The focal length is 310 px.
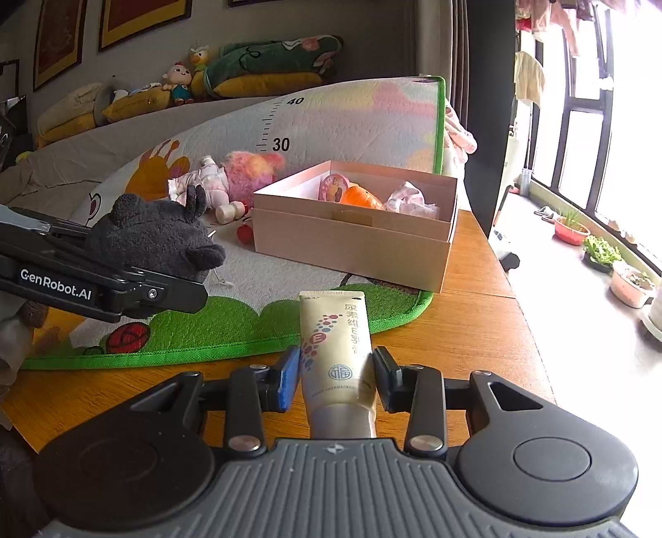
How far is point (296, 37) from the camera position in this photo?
1017 mm

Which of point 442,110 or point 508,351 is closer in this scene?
point 508,351

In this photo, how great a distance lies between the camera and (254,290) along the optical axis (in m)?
0.274

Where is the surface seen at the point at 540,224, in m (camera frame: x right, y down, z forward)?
(1.717, -0.456, 2.140)

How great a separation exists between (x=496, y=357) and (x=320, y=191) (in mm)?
327

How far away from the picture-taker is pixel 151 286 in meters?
0.127

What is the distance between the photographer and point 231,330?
0.227 meters

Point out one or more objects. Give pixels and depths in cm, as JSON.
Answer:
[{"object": "cream tube", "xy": [335, 352], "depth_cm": 11.7}, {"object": "dark plush toy", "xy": [153, 236], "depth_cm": 14.9}, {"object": "wooden table", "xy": [476, 331], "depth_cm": 23.8}, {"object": "open box", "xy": [356, 244], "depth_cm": 28.0}, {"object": "play mat", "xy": [232, 327], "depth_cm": 23.0}]

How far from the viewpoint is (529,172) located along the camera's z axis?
2.863m

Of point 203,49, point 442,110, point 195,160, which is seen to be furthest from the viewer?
point 203,49

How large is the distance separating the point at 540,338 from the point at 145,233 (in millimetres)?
1303

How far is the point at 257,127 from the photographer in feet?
1.623

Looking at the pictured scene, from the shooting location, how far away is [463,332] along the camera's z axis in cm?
23.7

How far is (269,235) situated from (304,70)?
940mm

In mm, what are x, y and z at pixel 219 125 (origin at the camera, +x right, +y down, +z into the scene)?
(-228, -303, 523)

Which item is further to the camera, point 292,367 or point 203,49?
point 203,49

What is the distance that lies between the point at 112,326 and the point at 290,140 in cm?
39.8

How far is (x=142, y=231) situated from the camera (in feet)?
0.478
